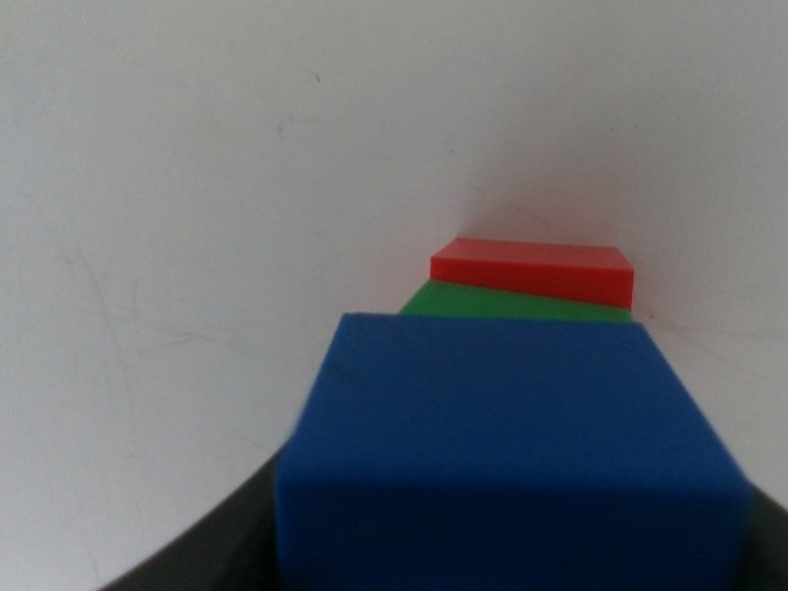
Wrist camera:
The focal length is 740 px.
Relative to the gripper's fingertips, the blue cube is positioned 0.1 centimeters to the right, 1.5 centimeters up and 1.4 centimeters back.
